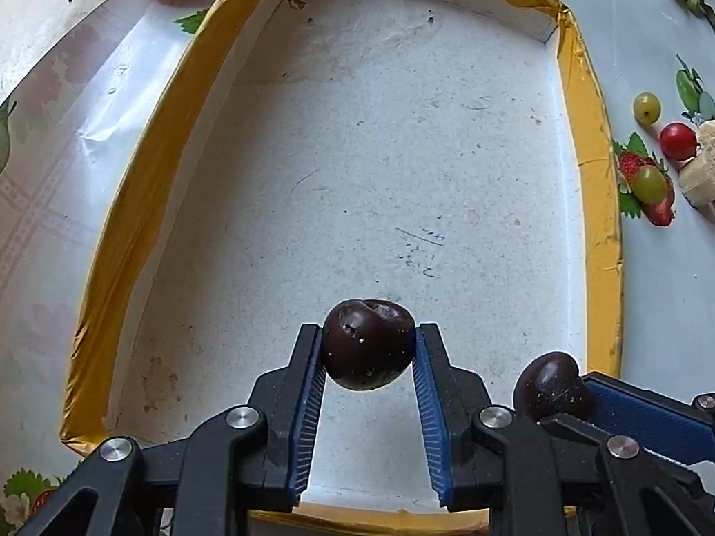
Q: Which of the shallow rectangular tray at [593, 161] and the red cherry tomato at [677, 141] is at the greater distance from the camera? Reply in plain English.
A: Measured from the camera, the farther of the shallow rectangular tray at [593, 161] and the red cherry tomato at [677, 141] is the red cherry tomato.
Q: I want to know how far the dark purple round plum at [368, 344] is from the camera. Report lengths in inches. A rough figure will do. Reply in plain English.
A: The distance from the camera to the dark purple round plum at [368, 344] is 4 inches.
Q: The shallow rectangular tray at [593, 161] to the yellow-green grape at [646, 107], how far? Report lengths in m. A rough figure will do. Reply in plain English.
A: From the shallow rectangular tray at [593, 161] to the yellow-green grape at [646, 107] it is 0.12 metres.
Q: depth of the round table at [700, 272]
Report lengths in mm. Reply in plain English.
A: The round table at [700, 272] has a depth from the camera of 229 millimetres.
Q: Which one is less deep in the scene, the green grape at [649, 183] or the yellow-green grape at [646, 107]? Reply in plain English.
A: The nearer to the camera, of the green grape at [649, 183] and the yellow-green grape at [646, 107], is the green grape.
